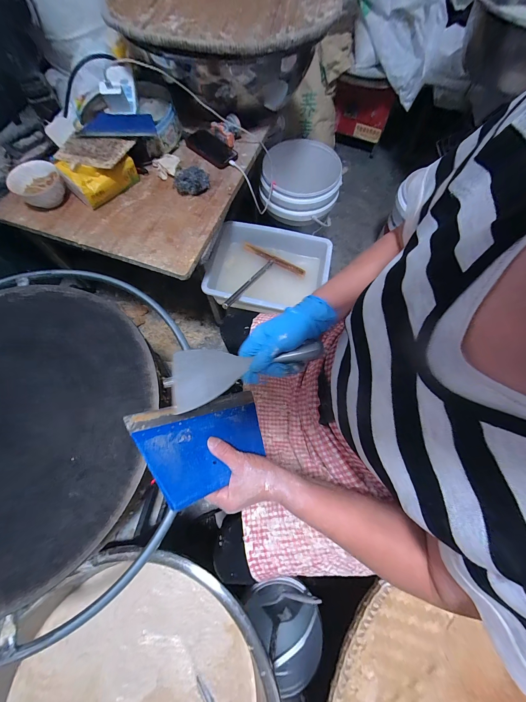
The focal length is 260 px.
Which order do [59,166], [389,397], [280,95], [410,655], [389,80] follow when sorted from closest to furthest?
1. [389,397]
2. [410,655]
3. [59,166]
4. [280,95]
5. [389,80]

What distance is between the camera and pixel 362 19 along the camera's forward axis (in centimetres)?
106.1

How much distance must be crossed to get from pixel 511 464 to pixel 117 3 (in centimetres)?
129.0

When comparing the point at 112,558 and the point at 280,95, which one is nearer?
the point at 112,558

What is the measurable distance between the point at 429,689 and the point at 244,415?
2.140 ft

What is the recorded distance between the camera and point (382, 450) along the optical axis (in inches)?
10.28

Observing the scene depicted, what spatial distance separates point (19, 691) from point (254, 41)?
1.477m

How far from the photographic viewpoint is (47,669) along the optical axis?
21.42 inches

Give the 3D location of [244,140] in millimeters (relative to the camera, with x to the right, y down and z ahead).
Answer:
(-57, -636, 779)

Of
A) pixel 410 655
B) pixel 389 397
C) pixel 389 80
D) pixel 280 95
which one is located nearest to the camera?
pixel 389 397

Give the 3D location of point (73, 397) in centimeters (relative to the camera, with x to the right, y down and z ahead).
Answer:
(-36.2, 8.8, 49.2)

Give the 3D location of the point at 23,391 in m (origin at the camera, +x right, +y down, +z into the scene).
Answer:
(-0.457, 0.076, 0.493)

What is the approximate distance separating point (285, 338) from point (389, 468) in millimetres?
183

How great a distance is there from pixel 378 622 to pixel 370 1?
2.025m

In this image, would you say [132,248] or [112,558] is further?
[132,248]

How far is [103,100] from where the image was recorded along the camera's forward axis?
759 mm

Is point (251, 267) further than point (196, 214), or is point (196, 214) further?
point (251, 267)

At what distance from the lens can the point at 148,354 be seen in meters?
0.523

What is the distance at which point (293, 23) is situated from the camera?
597 millimetres

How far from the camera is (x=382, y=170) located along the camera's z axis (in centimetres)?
141.6

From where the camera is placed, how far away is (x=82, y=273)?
0.631 m

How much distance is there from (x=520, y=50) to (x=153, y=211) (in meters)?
1.238

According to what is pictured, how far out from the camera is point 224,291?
2.544 ft
